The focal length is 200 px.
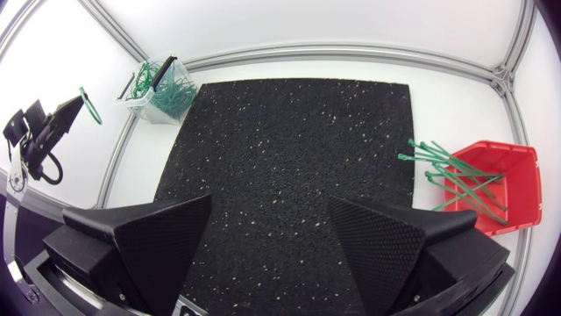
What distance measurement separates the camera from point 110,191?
602 millimetres

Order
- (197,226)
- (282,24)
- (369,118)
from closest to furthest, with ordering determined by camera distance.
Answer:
(197,226) < (369,118) < (282,24)

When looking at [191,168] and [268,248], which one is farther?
[191,168]

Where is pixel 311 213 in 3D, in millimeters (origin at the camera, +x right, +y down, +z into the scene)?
(69, 116, 335)

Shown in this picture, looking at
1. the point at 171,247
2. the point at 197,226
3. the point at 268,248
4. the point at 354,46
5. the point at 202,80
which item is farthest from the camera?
the point at 202,80

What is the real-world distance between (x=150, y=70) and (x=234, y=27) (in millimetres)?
310

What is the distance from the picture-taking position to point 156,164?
546mm

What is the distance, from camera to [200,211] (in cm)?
9.0

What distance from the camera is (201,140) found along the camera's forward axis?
498mm

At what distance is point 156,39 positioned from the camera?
59.7cm

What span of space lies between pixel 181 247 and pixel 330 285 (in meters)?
0.306

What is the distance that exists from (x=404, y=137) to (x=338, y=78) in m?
0.206

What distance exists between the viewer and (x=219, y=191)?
1.365ft

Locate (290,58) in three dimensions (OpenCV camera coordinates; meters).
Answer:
(0.052, -0.256, 0.529)

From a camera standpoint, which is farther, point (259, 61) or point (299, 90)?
point (259, 61)

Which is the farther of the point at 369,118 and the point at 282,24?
the point at 282,24

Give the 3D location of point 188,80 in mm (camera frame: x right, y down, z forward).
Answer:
(-259, -211, 557)

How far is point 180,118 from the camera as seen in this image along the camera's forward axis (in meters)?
0.559

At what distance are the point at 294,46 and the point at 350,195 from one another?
0.416 m

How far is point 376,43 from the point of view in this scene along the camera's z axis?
41.7 cm

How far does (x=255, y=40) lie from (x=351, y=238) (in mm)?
604

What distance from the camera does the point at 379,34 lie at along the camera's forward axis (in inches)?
15.67

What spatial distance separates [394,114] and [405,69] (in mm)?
165
